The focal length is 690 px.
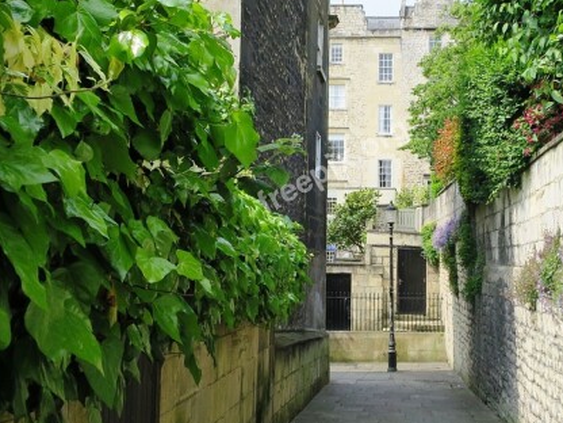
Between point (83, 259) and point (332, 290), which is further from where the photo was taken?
point (332, 290)

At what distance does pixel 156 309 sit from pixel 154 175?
53 centimetres

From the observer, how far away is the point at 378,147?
37284mm

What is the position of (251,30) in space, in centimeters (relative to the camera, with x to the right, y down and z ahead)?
(-36, -227, 883)

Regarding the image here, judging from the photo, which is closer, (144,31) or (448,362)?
(144,31)

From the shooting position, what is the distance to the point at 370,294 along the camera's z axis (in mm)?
21746

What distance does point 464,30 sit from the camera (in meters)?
18.1

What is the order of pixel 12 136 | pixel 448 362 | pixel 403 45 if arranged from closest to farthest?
pixel 12 136 → pixel 448 362 → pixel 403 45

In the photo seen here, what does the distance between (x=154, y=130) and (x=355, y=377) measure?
13.8 metres

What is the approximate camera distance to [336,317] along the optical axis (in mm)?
23173

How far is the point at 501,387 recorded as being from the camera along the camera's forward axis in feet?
31.8

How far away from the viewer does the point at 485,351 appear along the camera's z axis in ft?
36.4

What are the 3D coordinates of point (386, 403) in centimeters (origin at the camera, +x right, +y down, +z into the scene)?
(172, 313, 1123)

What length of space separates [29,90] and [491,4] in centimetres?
479

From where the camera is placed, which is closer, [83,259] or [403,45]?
[83,259]

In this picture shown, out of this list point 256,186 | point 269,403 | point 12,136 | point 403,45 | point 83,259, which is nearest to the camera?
point 12,136

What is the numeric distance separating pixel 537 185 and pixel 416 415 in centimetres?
424

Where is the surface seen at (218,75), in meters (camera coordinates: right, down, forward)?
(-0.21, -0.46, 2.40)

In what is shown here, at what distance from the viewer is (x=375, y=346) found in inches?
729

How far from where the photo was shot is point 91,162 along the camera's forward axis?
183 centimetres

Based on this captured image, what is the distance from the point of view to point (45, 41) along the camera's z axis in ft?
5.19

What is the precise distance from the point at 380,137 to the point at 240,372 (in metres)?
32.0

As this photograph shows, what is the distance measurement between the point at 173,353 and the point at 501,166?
545 cm
